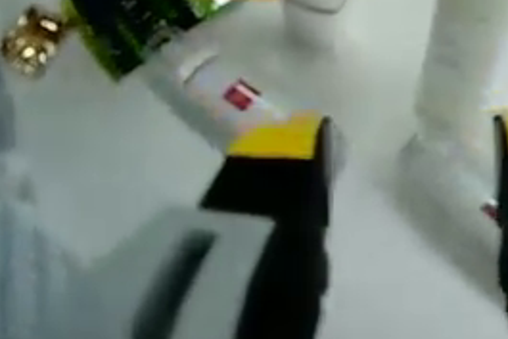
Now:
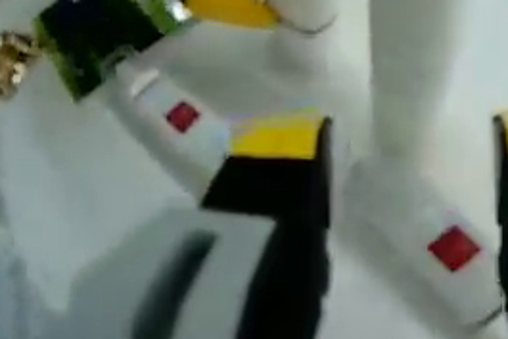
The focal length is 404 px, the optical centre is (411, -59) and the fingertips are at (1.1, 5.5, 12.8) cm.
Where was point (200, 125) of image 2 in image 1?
[260, 103]
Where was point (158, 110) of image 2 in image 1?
[214, 89]
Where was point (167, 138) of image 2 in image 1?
[223, 117]
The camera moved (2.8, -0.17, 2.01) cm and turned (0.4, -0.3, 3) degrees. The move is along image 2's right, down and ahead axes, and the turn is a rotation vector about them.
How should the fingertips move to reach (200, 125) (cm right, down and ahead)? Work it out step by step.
Same point in image 1: (260, 103)
Lens distortion: too large to triangulate
Depth ≈ 15.2 cm
Right of the camera ≈ -9.6 cm
Down from the camera ≈ 8.4 cm
From the fingertips = (right, down, depth) - fingertips = (-9.6, 8.4, 15.2) - (1.1, 5.5, 12.8) = (-10.7, 2.9, 2.4) cm
Is that point where the fingertips would close? no
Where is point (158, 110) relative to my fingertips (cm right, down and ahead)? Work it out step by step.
Same point in image 1: (214, 89)
Lens distortion: too large to triangulate
Depth ≈ 15.3 cm
Right of the camera ≈ -12.1 cm
Down from the camera ≈ 8.1 cm
From the fingertips = (right, down, depth) - fingertips = (-12.1, 8.1, 15.3) - (1.1, 5.5, 12.8) = (-13.2, 2.6, 2.5) cm
Is that point where the fingertips would close? no
